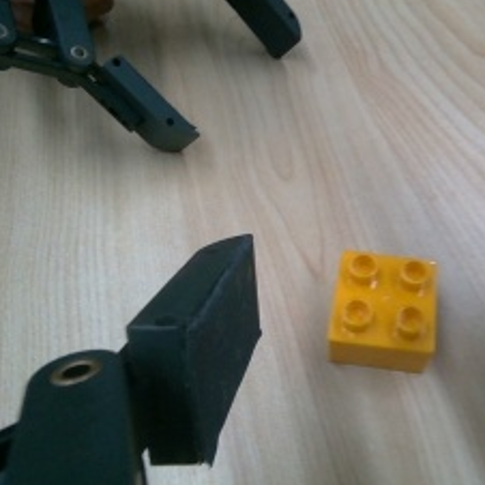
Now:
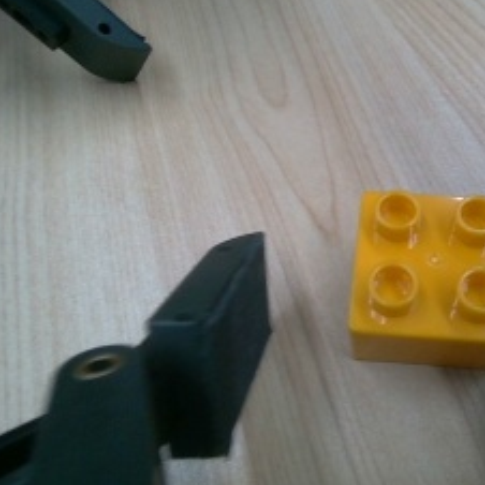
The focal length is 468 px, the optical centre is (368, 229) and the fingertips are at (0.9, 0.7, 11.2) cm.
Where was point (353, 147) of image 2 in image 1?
[338, 213]
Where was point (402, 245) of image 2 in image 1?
[365, 287]
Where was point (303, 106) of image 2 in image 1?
[304, 180]
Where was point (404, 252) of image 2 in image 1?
[366, 292]
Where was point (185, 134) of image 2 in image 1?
[218, 195]
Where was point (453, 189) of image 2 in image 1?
[407, 249]
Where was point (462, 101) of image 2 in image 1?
[418, 185]
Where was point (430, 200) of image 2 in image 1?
[385, 259]
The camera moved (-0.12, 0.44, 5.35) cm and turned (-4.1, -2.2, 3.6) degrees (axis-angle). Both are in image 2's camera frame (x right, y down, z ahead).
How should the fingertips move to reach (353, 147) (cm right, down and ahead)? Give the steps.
Match in image 1: (338, 213)
Lens distortion: small
Without the rotation = (338, 213) rotated by (4.1, 2.2, -3.6) degrees = (354, 181)
Parallax in y = 181 - 147 = 34 px
Pixels from centre = 181 - 229 = -48 px
Depth = (focal length · move down - pixels from centre · move ahead) / parallax = (468 · 0.44 - (-48) · 5.35) / 34 = (205.92 - (-256.8)) / 34 = 462.72 / 34 = 13.6 cm
Right of the camera = (x - centre x) · depth / focal length = (353 - 368) · 13.6 / 468 = -0.4 cm
Down from the camera = (y - centre y) · depth / focal length = (147 - 229) · 13.6 / 468 = -2.4 cm
From the fingertips = (right, down, depth) - fingertips = (-0.4, -2.4, 13.6) - (0.9, 0.7, 11.2) = (-1.3, -3.1, 2.4) cm
Between the fingers? no
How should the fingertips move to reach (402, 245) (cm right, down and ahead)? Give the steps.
Match in image 1: (365, 287)
Lens distortion: small
Without the rotation = (365, 287) rotated by (4.1, 2.2, -3.6) degrees = (386, 253)
Parallax in x = 386 - 402 = -16 px
Pixels from centre = 386 - 368 = 18 px
Depth = (focal length · move right - pixels from centre · move ahead) / parallax = (468 · (-0.12) - 18 · 5.35) / (-16) = (-56.16 - 96.3) / (-16) = -152.46 / (-16) = 9.5 cm
Right of the camera = (x - centre x) · depth / focal length = (402 - 368) · 9.5 / 468 = 0.7 cm
Down from the camera = (y - centre y) · depth / focal length = (245 - 229) · 9.5 / 468 = 0.3 cm
From the fingertips = (right, down, depth) - fingertips = (0.7, 0.3, 9.5) - (0.9, 0.7, 11.2) = (-0.2, -0.4, -1.7) cm
Between the fingers? yes
